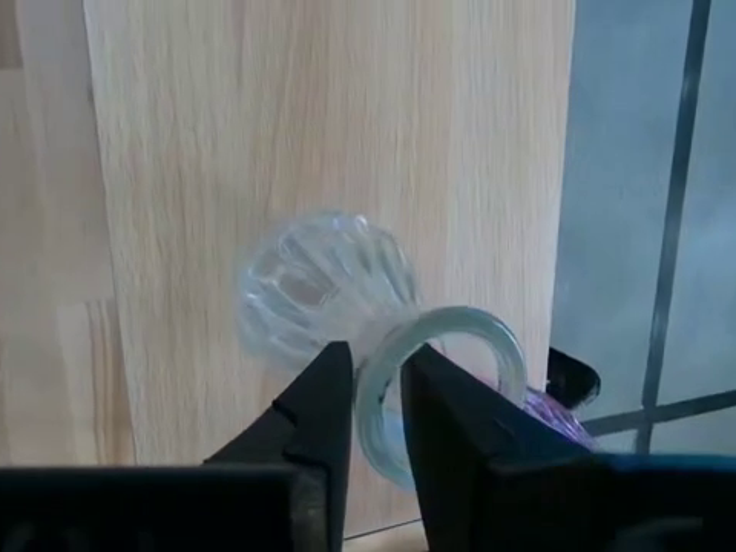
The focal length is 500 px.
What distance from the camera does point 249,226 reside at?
186mm

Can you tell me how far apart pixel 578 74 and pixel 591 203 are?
369 mm

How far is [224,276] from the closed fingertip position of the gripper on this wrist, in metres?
0.097

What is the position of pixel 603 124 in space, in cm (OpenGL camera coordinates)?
(67.9, 43.9, -149.4)

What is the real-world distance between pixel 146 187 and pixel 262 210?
42mm

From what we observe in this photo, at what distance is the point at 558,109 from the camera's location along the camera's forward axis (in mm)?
229

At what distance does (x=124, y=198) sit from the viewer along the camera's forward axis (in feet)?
0.548

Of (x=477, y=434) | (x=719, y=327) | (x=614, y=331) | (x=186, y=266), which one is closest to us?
(x=477, y=434)

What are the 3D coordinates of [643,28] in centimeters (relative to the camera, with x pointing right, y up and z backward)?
(78.4, 71.0, -147.8)

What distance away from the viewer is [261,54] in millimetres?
175

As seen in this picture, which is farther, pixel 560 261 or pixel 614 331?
pixel 614 331

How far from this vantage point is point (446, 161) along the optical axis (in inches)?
8.37

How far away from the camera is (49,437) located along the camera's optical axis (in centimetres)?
30.7

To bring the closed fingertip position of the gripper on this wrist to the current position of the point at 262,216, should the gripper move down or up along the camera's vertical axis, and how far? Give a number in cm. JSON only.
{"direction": "up", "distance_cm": 4.1}

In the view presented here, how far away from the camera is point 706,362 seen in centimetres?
189.8

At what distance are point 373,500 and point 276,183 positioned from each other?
0.501 ft

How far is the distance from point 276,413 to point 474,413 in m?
0.029

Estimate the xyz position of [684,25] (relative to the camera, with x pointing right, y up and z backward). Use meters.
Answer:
(0.931, 0.741, -1.533)

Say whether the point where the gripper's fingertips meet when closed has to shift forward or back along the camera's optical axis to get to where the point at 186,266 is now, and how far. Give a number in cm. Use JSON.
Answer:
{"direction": "forward", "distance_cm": 7.0}

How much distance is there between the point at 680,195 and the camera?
5.480 ft

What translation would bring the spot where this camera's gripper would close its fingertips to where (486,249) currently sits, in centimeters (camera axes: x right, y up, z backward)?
(5.1, 3.1, -11.9)

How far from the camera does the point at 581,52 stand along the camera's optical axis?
1.415 meters

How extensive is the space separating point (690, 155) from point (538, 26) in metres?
1.741

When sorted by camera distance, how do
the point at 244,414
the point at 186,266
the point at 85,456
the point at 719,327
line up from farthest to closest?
1. the point at 719,327
2. the point at 85,456
3. the point at 244,414
4. the point at 186,266

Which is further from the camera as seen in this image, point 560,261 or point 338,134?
point 560,261

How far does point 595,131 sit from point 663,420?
3.609ft
